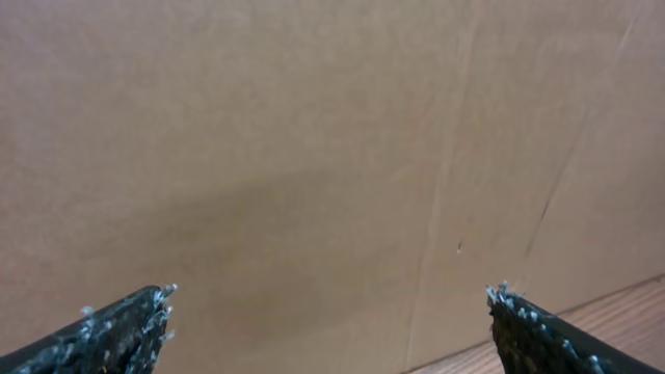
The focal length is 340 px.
**Question:** How far is point 336,309 from point 99,69?
A) 27.0cm B) 13.4cm
**Answer:** A)

**Question:** I want to know how far point 145,134 is from point 211,94.
A) 1.9cm B) 4.2cm
**Answer:** B)

**Question:** Give the depth of point 145,134 relative to the camera.
A) 18.2cm B) 9.2cm C) 36.1cm D) 4.6cm
**Answer:** A)

